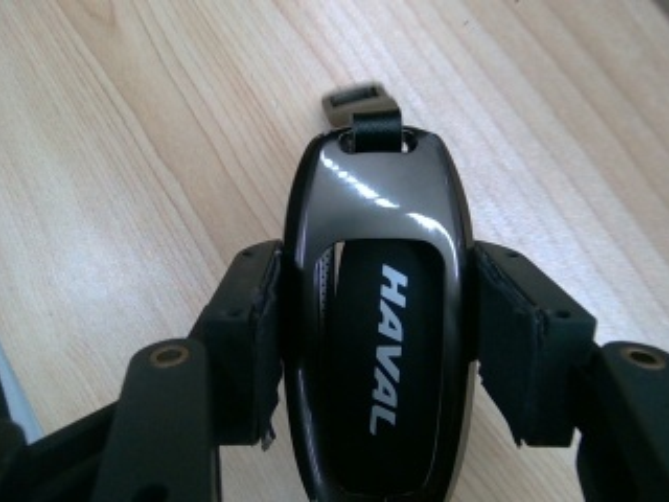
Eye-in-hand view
### If you measured straight from the point at (x=354, y=469) to the glossy dark car key fob seen at (x=379, y=199) with a ruler, what would you get (inches)? Number only.
2.0

### Depth check: is the point at (x=460, y=285) in front of the point at (x=26, y=281) from the camera's point of view? Answer yes or no.
yes

### Estimate depth: the point at (x=155, y=180). Give it in inches. Number only.
6.5

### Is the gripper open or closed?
The gripper is closed on an object.

### In terms of depth, which comes first from the camera: the point at (x=477, y=452) or the glossy dark car key fob seen at (x=379, y=199)?
glossy dark car key fob seen at (x=379, y=199)

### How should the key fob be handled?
Grip gently by the sides, avoiding scratches.

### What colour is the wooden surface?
The wooden surface is light brown.

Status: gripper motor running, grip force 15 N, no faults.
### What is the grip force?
The grip force is 15 N.

